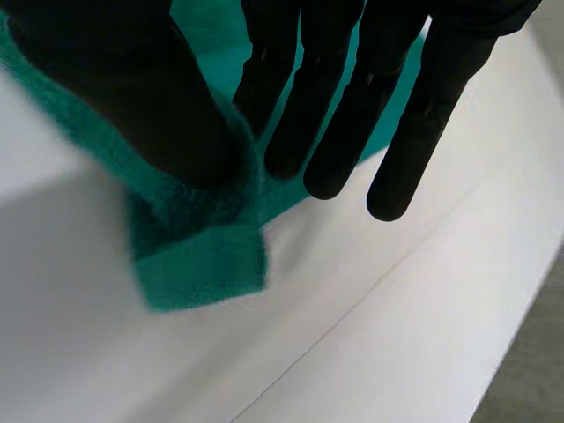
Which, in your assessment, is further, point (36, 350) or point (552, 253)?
point (552, 253)

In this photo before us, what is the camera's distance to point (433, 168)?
0.983 ft

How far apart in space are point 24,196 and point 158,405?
11.9cm

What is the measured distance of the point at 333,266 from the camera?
230 millimetres

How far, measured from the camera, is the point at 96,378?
16.0 cm

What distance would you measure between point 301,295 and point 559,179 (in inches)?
16.22

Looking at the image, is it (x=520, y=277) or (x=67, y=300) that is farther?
(x=520, y=277)

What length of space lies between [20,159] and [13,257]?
0.05 metres

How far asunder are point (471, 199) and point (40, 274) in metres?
0.33

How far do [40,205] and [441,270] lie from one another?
0.28m

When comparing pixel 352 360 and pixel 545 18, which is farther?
pixel 545 18

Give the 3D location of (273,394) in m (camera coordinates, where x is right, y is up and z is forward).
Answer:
(-0.003, -0.106, 0.196)

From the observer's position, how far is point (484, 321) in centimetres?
29.4

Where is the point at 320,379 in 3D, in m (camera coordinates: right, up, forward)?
(0.025, -0.104, 0.211)

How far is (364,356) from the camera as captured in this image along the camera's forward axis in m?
0.23

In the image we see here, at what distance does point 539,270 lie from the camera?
353 millimetres

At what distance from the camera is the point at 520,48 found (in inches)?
18.73

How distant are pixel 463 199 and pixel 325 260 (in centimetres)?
16.5

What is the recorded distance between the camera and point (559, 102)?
50.7 cm

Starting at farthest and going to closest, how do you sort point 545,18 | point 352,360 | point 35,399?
point 545,18 > point 352,360 > point 35,399

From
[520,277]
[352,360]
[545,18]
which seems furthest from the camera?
[545,18]

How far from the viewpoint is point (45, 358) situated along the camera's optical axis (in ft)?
0.50

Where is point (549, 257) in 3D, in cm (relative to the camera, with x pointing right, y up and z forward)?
(28.9, -5.3, 36.8)
